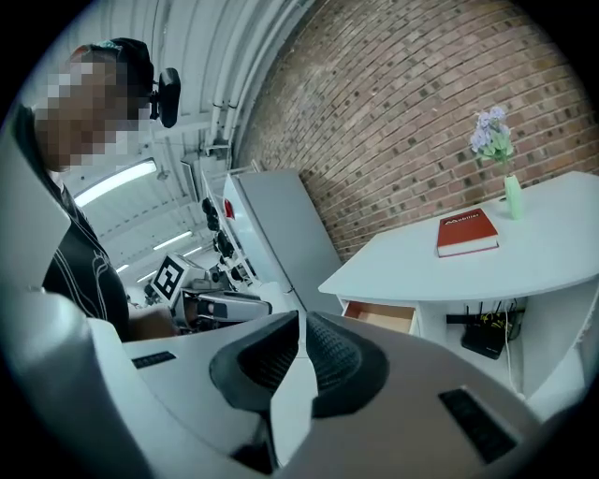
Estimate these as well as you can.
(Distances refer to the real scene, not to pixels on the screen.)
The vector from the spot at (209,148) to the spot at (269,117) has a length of 112 cm.
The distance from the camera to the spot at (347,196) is 102 cm.
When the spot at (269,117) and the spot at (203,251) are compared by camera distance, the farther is the spot at (203,251).
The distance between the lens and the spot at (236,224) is 116 cm.
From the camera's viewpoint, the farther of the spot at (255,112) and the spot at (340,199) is the spot at (255,112).
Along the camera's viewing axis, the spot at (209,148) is 170 cm out.
